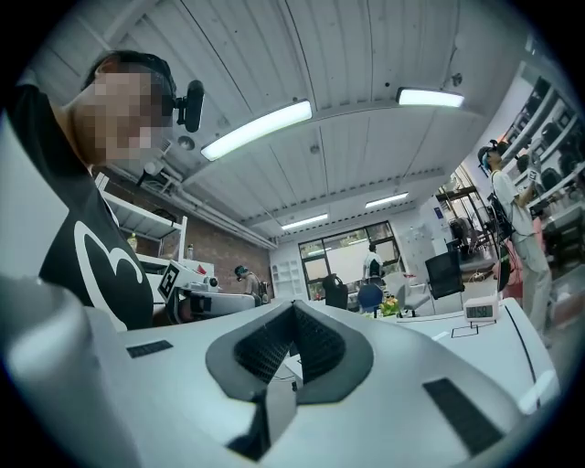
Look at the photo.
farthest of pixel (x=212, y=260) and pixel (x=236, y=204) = pixel (x=236, y=204)
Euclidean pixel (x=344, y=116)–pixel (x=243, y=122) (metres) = 1.2
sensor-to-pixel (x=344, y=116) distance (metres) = 1.2
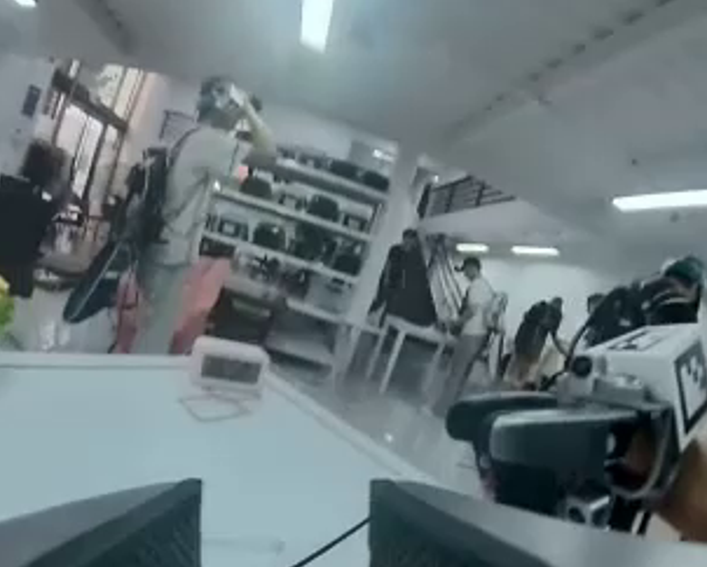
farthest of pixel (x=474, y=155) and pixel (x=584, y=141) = pixel (x=474, y=155)
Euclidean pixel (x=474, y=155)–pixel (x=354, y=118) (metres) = 1.3
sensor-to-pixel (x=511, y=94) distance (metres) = 2.6
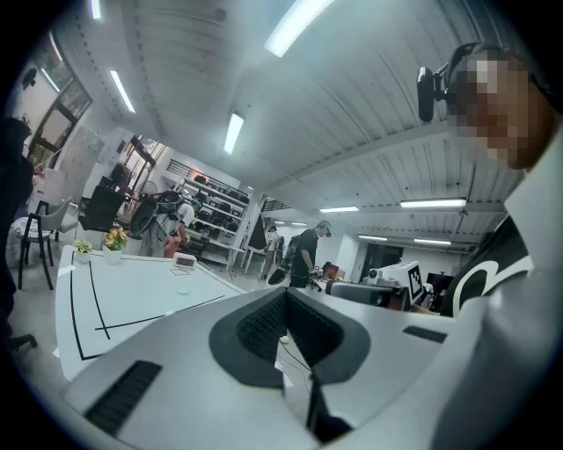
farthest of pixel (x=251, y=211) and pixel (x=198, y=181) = pixel (x=251, y=211)
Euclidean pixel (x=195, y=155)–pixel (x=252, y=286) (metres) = 4.0
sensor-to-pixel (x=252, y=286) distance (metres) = 2.8
